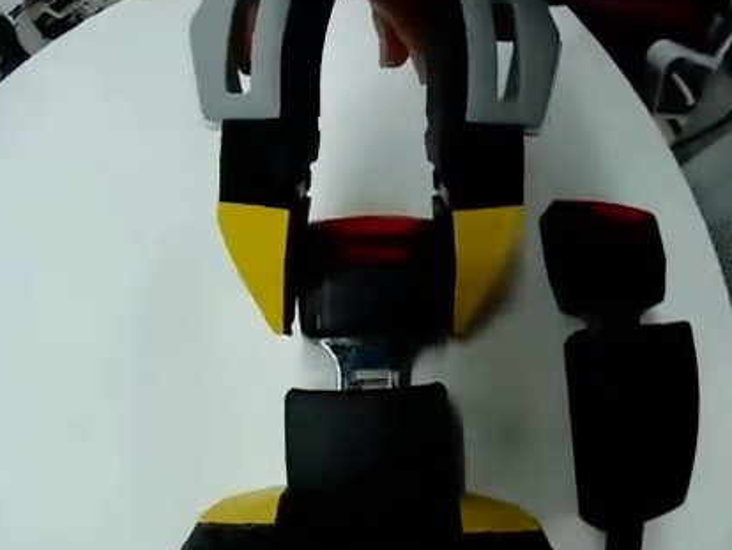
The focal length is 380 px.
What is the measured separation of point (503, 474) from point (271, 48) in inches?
6.20

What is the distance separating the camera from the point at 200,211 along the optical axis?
0.178 metres

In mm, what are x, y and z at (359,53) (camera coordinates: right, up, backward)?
(-4, 149, -221)

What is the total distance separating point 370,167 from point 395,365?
9.9 centimetres

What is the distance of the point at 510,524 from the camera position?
0.073 meters

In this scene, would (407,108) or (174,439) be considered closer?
(174,439)

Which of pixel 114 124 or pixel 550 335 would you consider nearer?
pixel 550 335

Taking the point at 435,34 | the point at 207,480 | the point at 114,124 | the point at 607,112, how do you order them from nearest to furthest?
the point at 435,34
the point at 207,480
the point at 607,112
the point at 114,124

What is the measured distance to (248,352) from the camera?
14.7 centimetres

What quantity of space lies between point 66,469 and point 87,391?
47 millimetres

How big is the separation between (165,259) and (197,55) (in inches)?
4.61

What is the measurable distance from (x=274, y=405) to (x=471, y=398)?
7.7cm

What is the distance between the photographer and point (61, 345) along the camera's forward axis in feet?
0.510

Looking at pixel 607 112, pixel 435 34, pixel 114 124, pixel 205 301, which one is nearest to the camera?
pixel 435 34

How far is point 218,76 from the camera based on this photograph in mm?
81

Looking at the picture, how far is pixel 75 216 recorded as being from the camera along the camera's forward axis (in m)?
0.190

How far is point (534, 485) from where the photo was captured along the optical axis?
11.8 centimetres

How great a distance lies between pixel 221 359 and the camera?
14.7cm

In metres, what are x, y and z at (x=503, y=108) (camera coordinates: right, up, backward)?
(0.034, 0.042, -0.084)

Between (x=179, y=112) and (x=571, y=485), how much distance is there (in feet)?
0.987

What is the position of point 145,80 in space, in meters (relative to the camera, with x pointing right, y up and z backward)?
(-0.180, 0.166, -0.242)

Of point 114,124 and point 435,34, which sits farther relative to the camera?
point 114,124

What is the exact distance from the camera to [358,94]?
20.3 cm
